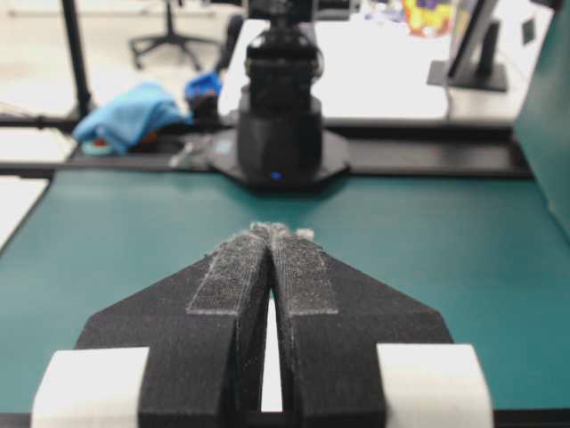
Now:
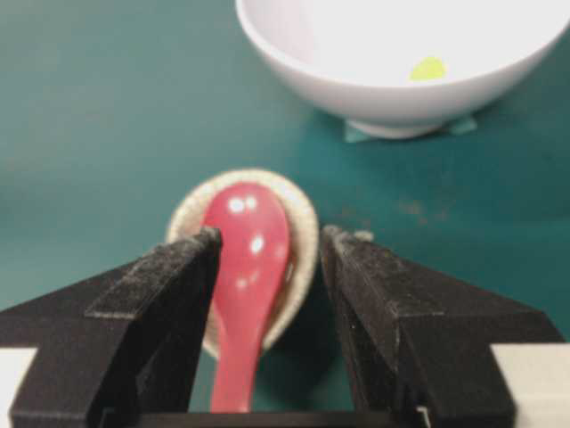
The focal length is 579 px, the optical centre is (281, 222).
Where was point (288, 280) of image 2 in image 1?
out of view
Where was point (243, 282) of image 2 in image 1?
out of view
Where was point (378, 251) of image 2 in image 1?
on the gripper
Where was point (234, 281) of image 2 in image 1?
out of view
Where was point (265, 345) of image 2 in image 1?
out of view
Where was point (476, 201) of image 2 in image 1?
out of view
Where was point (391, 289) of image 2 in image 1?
on the gripper
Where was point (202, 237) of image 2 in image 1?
on the gripper
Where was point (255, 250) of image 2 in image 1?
out of view
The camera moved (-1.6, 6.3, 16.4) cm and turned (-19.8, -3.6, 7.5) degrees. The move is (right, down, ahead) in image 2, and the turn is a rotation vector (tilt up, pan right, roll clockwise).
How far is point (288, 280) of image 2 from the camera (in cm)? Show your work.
Match in image 1: out of view, so can't triangulate
Estimated depth: about 23.1 cm
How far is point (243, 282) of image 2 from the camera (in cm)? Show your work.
Match in image 1: out of view, so can't triangulate
Estimated depth: about 22.3 cm
